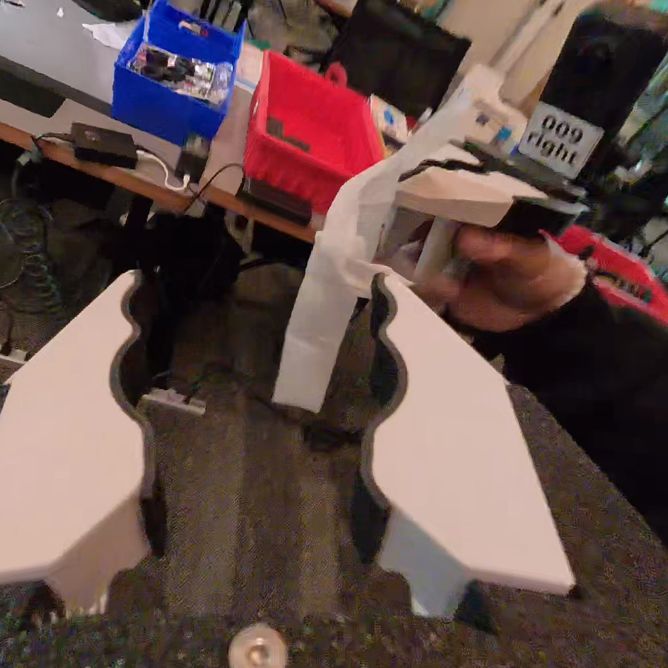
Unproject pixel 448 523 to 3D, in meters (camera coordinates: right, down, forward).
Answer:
(0.015, 0.026, 0.071)

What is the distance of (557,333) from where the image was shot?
0.339 metres

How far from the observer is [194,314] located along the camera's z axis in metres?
1.627

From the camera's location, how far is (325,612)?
126.4 cm

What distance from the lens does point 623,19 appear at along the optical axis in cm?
25.4

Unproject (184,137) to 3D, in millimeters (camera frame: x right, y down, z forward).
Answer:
(-299, -380, 882)

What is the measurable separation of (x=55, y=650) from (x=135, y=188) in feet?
2.830

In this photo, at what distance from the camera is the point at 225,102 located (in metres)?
0.896

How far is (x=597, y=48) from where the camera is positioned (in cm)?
26.6

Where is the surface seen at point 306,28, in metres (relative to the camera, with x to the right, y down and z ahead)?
(-0.326, -2.912, 4.532)

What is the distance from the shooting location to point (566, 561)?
6.9 cm

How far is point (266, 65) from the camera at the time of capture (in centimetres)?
100.6

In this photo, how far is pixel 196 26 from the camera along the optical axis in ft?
3.743
